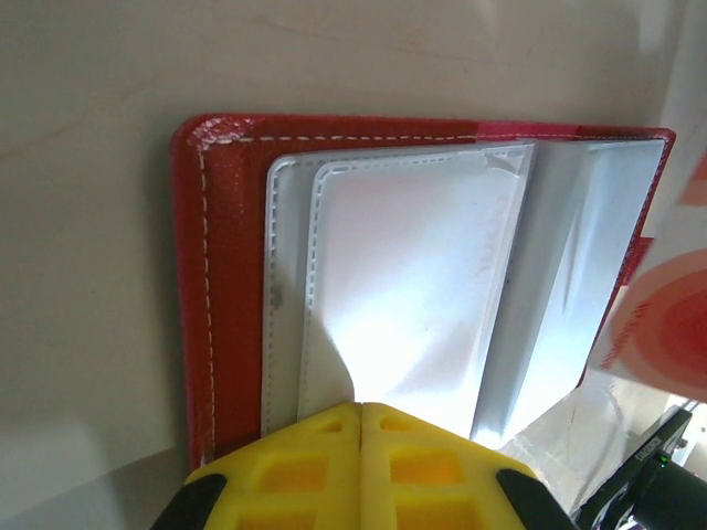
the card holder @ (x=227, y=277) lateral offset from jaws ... Left by 2 centimeters.
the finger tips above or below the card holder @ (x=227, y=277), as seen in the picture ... Below.
